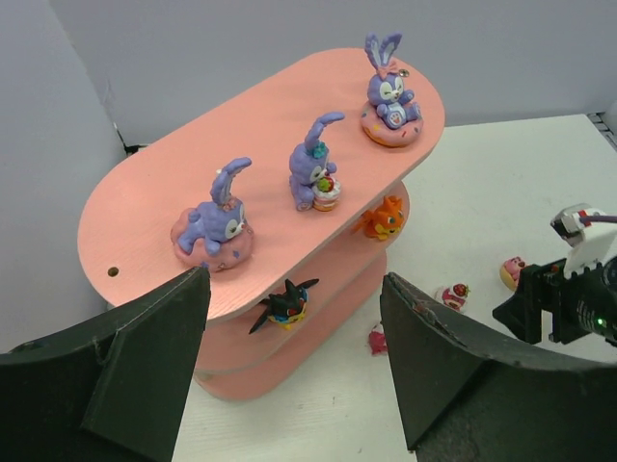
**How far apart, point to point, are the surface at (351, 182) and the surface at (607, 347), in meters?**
Around 0.588 m

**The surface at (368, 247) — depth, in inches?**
Around 19.5 in

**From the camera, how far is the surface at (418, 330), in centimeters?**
Around 9.8 cm

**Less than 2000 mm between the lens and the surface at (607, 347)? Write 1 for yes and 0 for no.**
1

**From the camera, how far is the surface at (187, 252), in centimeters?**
Around 27.9 cm

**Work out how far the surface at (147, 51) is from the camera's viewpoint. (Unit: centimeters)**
Around 67.6 cm

